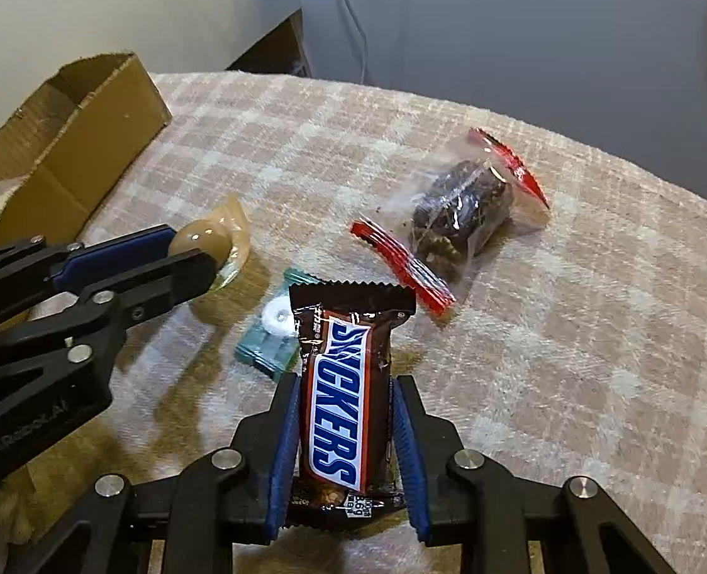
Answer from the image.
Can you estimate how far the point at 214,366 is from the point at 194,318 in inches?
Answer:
1.1 inches
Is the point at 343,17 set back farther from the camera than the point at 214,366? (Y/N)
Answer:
Y
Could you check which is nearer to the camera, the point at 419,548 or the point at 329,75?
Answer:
The point at 419,548
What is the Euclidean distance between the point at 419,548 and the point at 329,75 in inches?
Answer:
32.5 inches
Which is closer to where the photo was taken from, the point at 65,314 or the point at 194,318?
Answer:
The point at 65,314
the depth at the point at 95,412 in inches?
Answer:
3.4 inches
